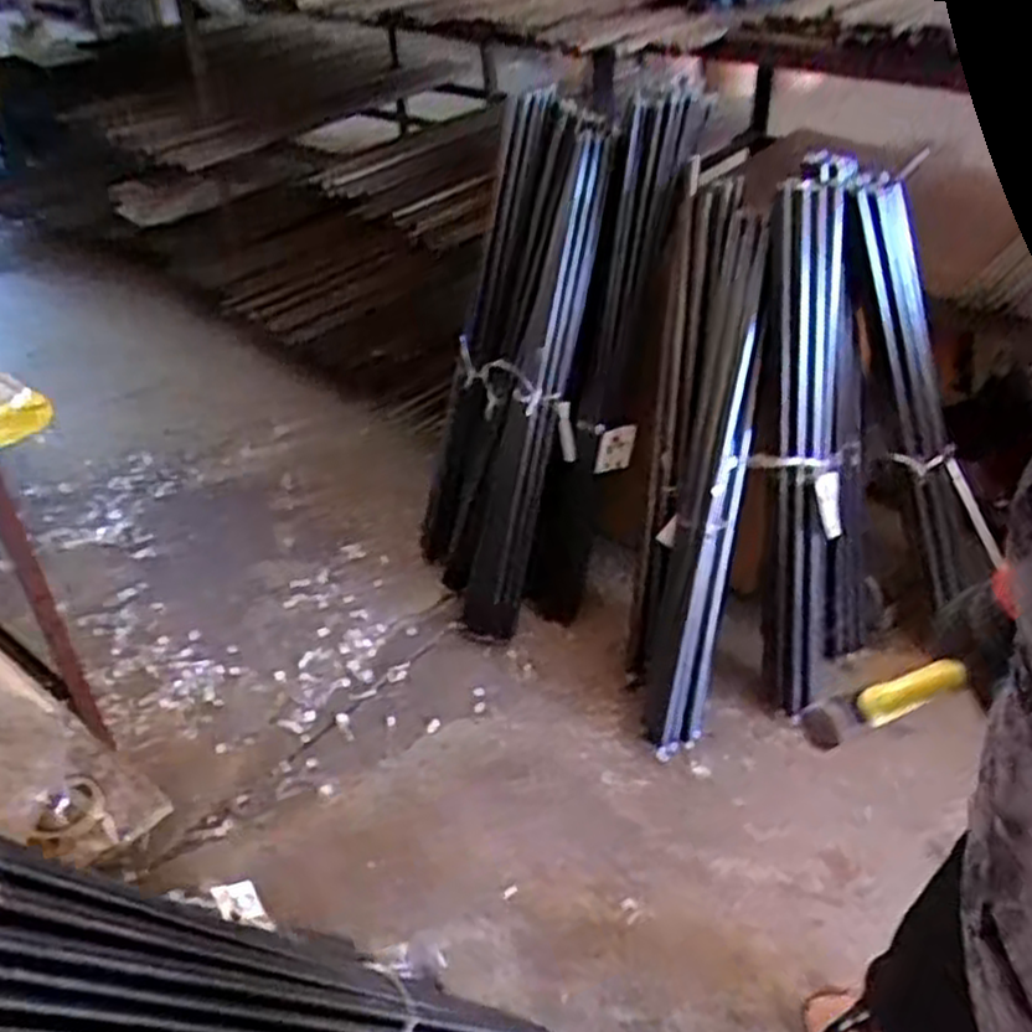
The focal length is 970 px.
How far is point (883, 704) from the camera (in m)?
0.72
